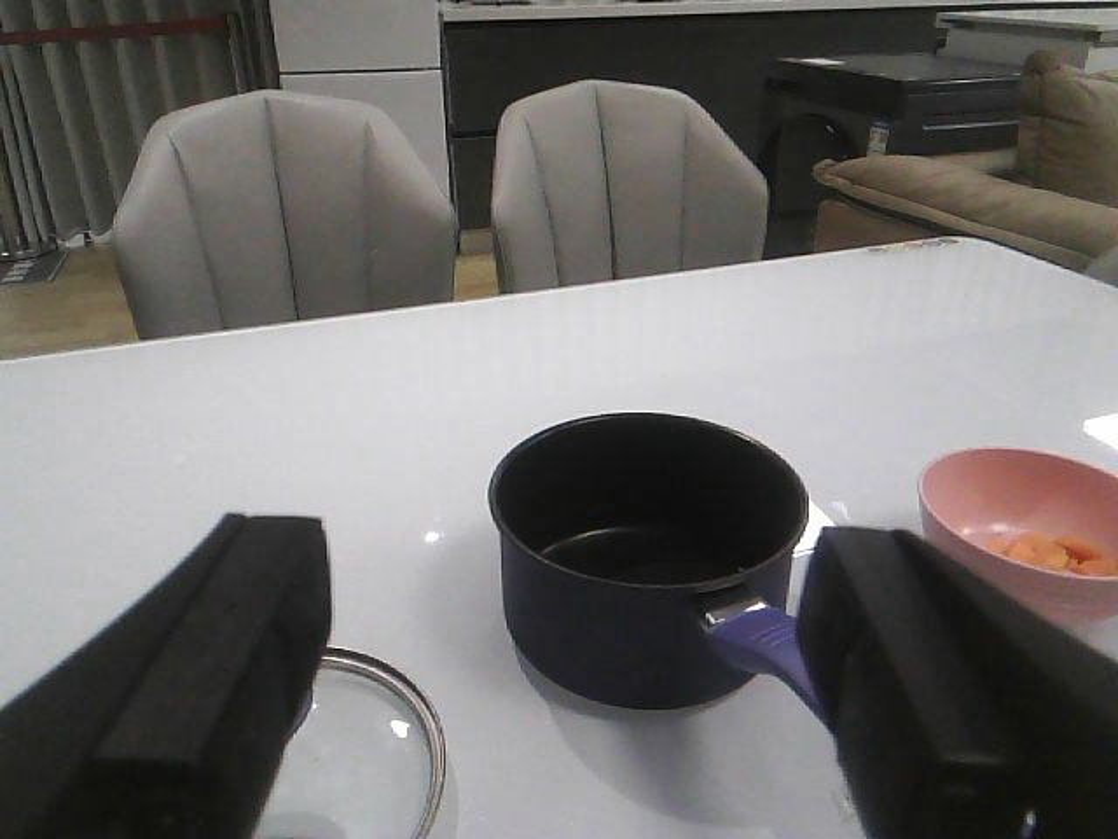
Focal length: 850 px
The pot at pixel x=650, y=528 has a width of 14.1 cm.
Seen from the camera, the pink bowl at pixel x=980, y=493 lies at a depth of 55.1 cm.
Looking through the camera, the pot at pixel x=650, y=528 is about 55.3 cm away.
